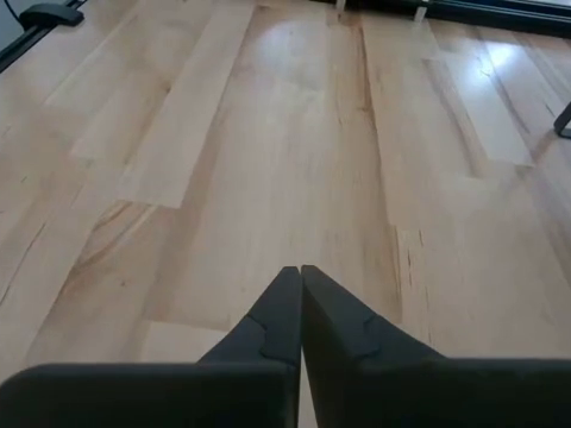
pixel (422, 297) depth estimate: 23 cm
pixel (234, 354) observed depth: 6 cm
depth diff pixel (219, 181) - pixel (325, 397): 19 cm
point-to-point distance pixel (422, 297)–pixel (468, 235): 7 cm
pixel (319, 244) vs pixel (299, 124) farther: Pixel (299, 124)
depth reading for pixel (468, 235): 27 cm
